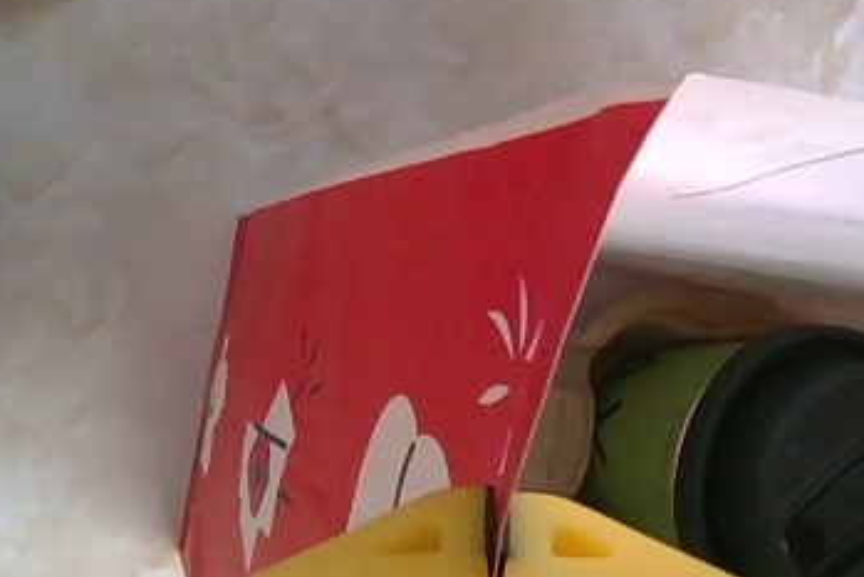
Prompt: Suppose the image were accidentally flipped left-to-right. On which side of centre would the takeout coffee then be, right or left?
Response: left

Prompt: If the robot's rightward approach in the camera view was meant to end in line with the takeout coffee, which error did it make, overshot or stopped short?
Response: stopped short

